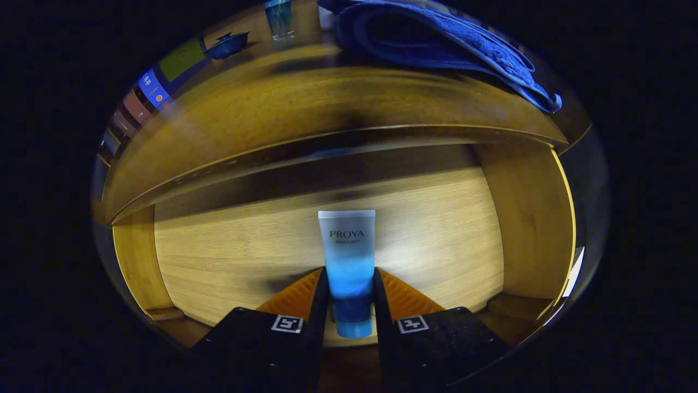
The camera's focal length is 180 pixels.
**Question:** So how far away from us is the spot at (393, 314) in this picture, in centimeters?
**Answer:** 7.6 cm

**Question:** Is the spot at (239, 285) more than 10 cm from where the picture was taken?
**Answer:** yes

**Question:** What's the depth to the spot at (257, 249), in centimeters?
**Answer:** 15.5 cm

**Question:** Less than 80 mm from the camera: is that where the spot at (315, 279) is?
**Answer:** no

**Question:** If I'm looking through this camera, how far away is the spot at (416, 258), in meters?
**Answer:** 0.155 m

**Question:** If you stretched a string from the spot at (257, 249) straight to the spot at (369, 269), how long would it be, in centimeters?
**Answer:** 11.2 cm

